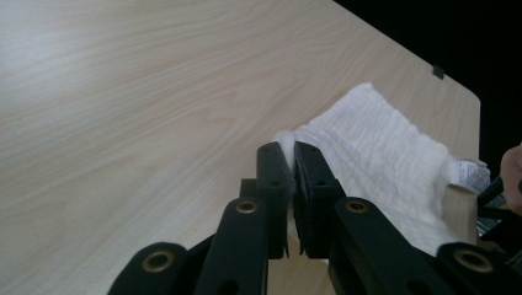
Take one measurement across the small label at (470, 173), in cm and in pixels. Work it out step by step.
Real size ≈ 3.0 cm
Opposite edges: (466, 189), (474, 163)
Size in the image = √((474 − 466)² + (189 − 163)²) = 27 px
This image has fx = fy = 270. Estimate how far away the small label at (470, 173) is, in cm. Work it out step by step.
Distance from the camera = focal length × real size / size in the image = 270 × 3.0 / 27 = 30.0 cm
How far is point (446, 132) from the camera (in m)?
0.360
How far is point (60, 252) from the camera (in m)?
0.137
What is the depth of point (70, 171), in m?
0.162
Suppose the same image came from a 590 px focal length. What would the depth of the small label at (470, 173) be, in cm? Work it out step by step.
Distance from the camera = focal length × real size / size in the image = 590 × 3.0 / 27 = 65.6 cm
